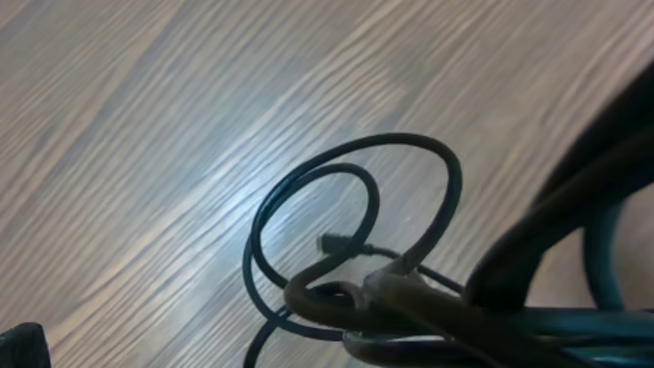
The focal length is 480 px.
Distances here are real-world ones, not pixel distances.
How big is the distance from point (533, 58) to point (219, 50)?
263 millimetres

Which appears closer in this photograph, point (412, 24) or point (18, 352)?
point (18, 352)

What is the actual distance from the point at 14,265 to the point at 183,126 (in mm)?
170

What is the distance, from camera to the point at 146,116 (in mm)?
381

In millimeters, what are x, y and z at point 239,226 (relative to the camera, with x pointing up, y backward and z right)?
(-33, -372, -69)

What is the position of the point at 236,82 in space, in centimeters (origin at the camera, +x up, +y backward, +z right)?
(8.4, -39.1, -7.5)

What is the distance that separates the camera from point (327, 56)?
40.0 cm

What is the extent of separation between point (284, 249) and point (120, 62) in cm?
20.5

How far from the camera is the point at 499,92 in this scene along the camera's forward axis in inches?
15.96

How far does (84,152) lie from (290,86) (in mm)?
174

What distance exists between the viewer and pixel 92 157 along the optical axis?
37.2 cm

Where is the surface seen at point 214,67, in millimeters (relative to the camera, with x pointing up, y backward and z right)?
(97, -392, -93)

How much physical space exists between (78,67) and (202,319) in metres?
0.230

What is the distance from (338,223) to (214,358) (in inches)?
5.45

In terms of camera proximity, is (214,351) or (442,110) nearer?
(214,351)

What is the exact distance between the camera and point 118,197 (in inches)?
14.52

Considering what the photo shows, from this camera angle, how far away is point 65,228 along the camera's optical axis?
362 mm

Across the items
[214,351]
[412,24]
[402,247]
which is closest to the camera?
[214,351]

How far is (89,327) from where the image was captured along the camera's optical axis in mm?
351

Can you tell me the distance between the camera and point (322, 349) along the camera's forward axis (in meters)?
0.362

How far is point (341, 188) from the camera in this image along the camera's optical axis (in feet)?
1.256

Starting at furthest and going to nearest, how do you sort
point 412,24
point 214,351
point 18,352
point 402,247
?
1. point 412,24
2. point 402,247
3. point 214,351
4. point 18,352
